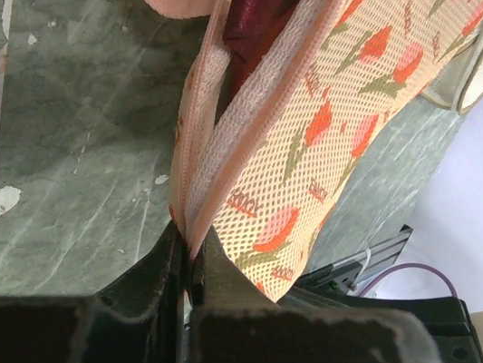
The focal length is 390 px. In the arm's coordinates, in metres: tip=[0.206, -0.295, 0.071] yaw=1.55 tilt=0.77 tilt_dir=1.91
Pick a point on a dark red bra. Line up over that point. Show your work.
Dark red bra: pixel (258, 26)
Spot straight below the gripper: (113, 163)
Gap right in the image ≈ 0.025 m
Gap up in the image ≈ 0.071 m
Image right, in the arm's axes = (cos(yaw), sin(yaw)) = (cos(1.55), sin(1.55)) = (0.021, 1.000)
Image up, in the arm's axes = (-sin(yaw), cos(yaw)) = (-1.000, 0.021)
Move = gap right · image right + gap up · image up = 0.025 · (0.021, 1.000) + 0.071 · (-1.000, 0.021) = (-0.070, 0.026) m
New position = tip + move = (0.206, -0.295) + (-0.070, 0.026) = (0.136, -0.269) m
Distance to move = √((-0.070)² + 0.026²) = 0.075 m
Already lined up (within 0.02 m)? 0.075 ≥ 0.02, so no
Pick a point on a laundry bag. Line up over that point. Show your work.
Laundry bag: pixel (299, 117)
Spot straight below the gripper: (113, 163)
Gap right in the image ≈ 0.053 m
Gap up in the image ≈ 0.030 m
Image right, in the arm's axes = (cos(yaw), sin(yaw)) = (cos(1.55), sin(1.55)) = (0.021, 1.000)
Image up, in the arm's axes = (-sin(yaw), cos(yaw)) = (-1.000, 0.021)
Move = gap right · image right + gap up · image up = 0.053 · (0.021, 1.000) + 0.030 · (-1.000, 0.021) = (-0.029, 0.054) m
New position = tip + move = (0.206, -0.295) + (-0.029, 0.054) = (0.177, -0.241) m
Distance to move = √((-0.029)² + 0.054²) = 0.061 m
Already lined up (within 0.02 m)? 0.061 ≥ 0.02, so no
